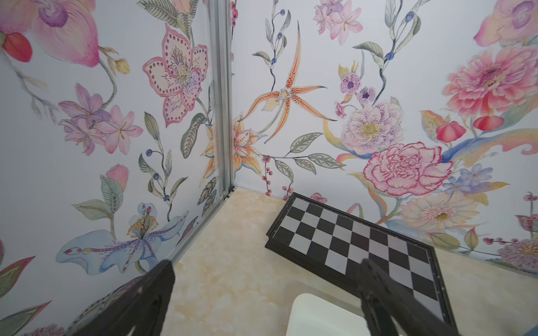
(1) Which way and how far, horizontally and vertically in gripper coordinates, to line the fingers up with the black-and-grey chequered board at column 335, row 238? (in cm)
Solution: right: 14.3 / down: 21.8
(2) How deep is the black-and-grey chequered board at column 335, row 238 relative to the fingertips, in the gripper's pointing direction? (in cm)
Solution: 22.1
